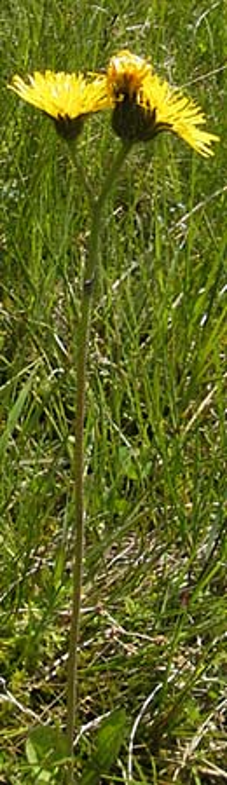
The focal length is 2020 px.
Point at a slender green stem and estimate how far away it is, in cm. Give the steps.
Pixel: (77, 449)
Endpoints: (72, 778), (119, 150)
Size in pixels = sqrt((119 - 72)**2 + (778 - 150)**2) = 630 px
Physical size ~ 23.0 cm
Depth = focal length * physical size / size in pixels = 2020 * 23.0 / 630 = 73.7 cm
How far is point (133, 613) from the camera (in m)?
0.962
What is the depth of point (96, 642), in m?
0.957
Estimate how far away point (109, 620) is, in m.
0.956
